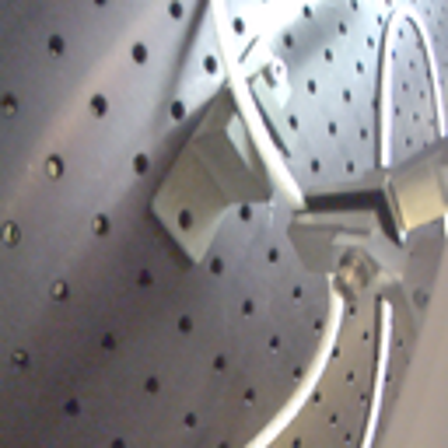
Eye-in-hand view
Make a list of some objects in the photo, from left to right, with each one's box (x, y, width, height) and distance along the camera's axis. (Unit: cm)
- gray metal bracket: [150, 42, 140, 220]; 14.9 cm
- white cable: [210, 0, 94, 210]; 13.4 cm
- white cable: [378, 7, 70, 161]; 25.6 cm

